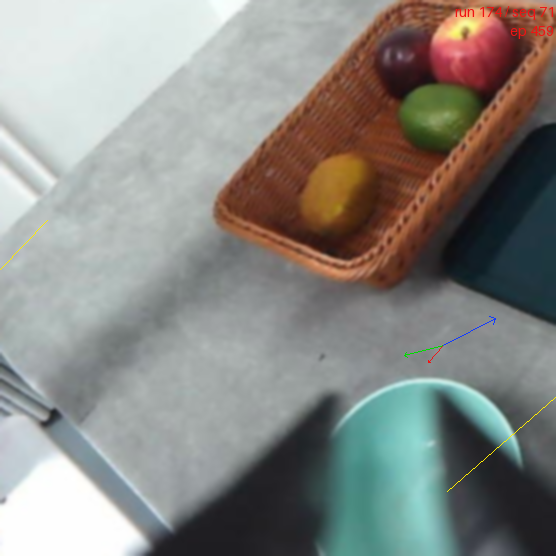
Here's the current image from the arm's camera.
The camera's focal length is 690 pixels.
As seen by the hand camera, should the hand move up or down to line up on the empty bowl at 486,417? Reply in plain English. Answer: To face the empty bowl at 486,417 head-on, the arm should shift in its camera frame down.
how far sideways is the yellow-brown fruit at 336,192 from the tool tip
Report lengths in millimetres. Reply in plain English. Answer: The TCP must translate sideways to align with the yellow-brown fruit at 336,192, by 36 millimetres to the left.
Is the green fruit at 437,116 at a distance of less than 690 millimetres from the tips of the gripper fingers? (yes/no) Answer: yes
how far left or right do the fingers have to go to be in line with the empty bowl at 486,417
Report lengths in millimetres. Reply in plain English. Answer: To line the gripper up with the empty bowl at 486,417, it needs to move 57 millimetres to the right.
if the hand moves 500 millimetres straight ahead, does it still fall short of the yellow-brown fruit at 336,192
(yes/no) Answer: no
